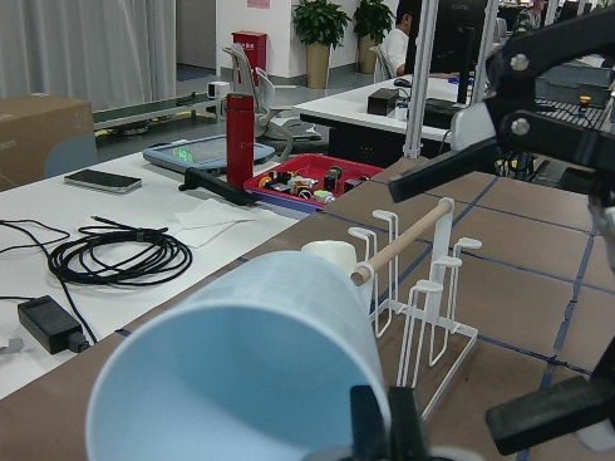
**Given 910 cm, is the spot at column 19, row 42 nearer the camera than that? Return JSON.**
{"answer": true}

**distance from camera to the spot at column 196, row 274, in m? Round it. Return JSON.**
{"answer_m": 1.02}

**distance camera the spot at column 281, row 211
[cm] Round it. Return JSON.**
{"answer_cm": 129}

